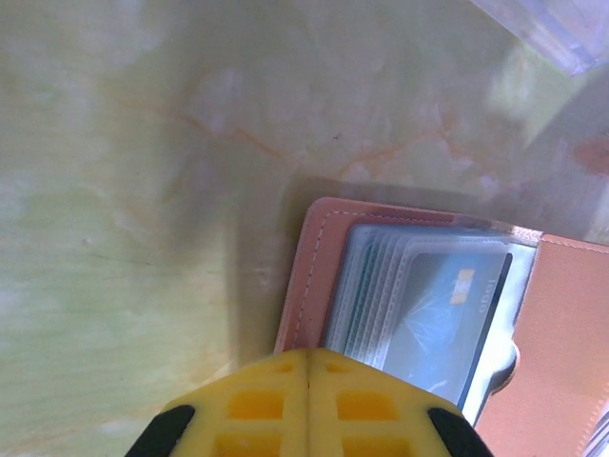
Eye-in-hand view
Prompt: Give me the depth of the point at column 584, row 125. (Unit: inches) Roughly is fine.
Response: Approximately 7 inches.

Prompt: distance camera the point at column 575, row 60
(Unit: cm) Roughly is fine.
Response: Roughly 15 centimetres from the viewpoint.

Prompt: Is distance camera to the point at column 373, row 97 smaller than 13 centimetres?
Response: yes

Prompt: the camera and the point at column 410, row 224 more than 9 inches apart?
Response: no

